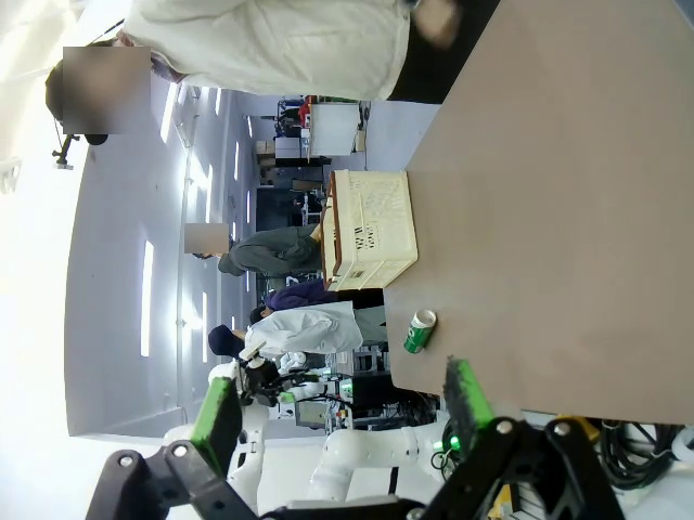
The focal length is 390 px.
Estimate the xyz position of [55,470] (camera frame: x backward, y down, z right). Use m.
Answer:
(-1.593, 1.169, -1.685)

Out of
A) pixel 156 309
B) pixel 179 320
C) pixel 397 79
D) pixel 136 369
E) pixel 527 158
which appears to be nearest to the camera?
pixel 527 158

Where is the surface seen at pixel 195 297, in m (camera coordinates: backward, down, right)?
(-4.759, 0.369, -1.937)

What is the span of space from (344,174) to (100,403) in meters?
2.39

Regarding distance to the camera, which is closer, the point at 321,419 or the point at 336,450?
the point at 336,450

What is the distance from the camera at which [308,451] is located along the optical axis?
5.898ft

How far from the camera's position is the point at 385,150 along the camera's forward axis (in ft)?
14.36

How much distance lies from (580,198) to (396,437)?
0.85 metres

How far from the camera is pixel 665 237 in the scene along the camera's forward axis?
0.27 metres

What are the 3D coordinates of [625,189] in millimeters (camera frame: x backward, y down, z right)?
(-312, -78, 272)

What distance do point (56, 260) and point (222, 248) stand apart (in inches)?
42.70

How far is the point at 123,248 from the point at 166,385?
4.880ft

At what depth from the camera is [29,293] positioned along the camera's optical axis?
1.84 metres

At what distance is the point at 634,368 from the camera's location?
0.30 m

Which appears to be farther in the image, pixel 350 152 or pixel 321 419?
pixel 350 152

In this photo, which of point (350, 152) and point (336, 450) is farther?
point (350, 152)

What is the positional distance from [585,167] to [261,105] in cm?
582.4

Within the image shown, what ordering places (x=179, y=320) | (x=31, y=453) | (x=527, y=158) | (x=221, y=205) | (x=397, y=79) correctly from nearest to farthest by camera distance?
(x=527, y=158) → (x=397, y=79) → (x=31, y=453) → (x=179, y=320) → (x=221, y=205)

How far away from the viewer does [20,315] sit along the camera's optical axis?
1.78 meters

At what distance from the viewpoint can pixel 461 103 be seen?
0.67m

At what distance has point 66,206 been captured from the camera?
2.02m

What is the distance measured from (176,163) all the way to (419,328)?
4.15m

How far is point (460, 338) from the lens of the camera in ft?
2.42
